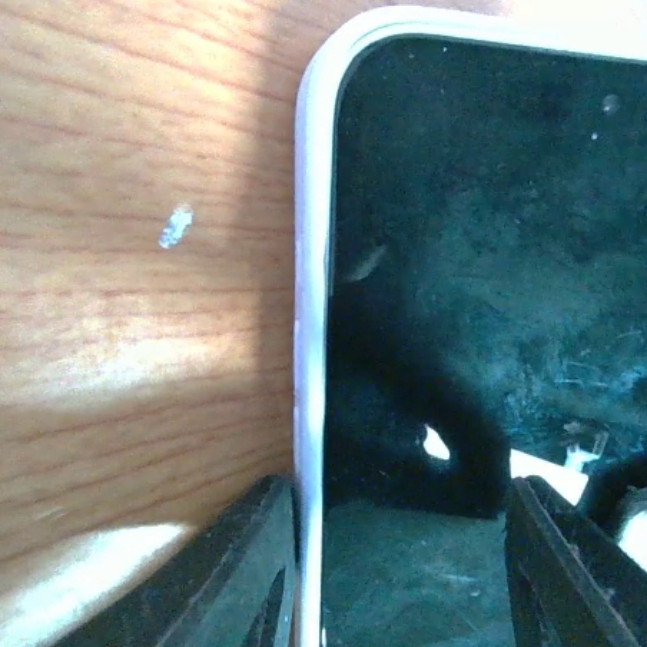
side-to-side offset of the dark face-up phone at 533,199 from fingertips
A: 2.1 cm left B: 2.1 cm right
B
Estimate how far from the lens the dark face-up phone at 533,199 is.
A: 9.2 cm B: 5.5 cm
A
